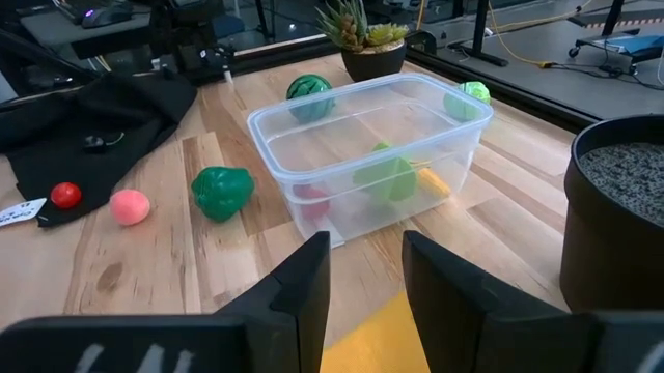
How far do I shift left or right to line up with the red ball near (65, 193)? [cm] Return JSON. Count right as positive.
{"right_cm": -28.4}
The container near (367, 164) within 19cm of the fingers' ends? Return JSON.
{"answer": true}
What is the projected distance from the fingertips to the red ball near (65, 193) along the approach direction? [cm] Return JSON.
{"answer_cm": 21.9}
